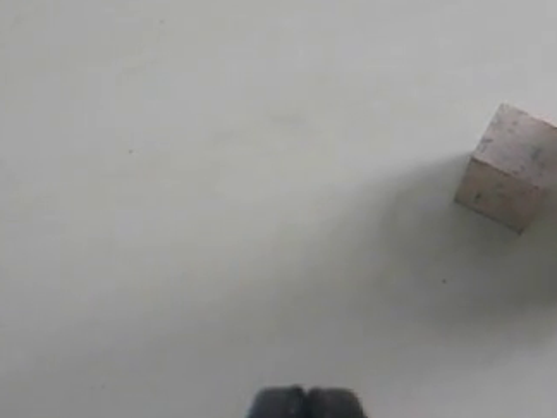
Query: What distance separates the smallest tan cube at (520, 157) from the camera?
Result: Roughly 40.1 centimeters.
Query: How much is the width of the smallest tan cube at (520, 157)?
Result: Roughly 3.8 centimeters.
